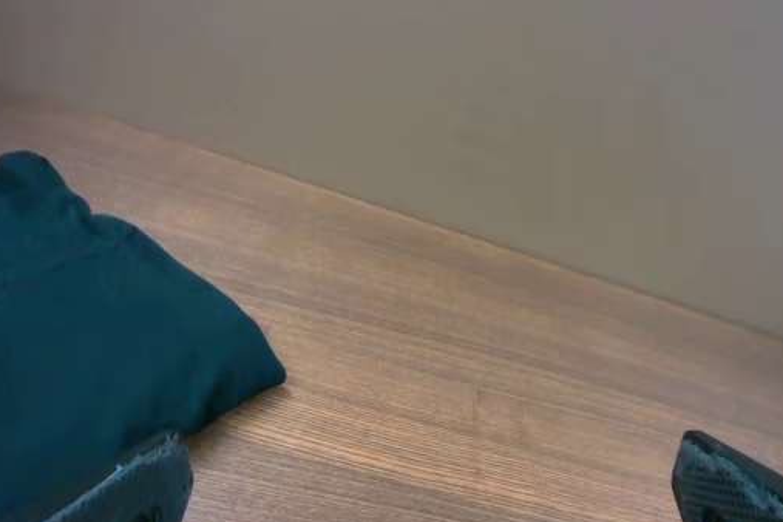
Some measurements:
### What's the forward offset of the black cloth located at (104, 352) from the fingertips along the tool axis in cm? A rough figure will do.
roughly 16 centimetres

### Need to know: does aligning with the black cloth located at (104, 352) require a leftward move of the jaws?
yes

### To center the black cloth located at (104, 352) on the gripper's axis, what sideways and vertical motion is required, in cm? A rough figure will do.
left: 18 centimetres and down: 8 centimetres

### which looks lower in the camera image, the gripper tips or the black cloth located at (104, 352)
the gripper tips

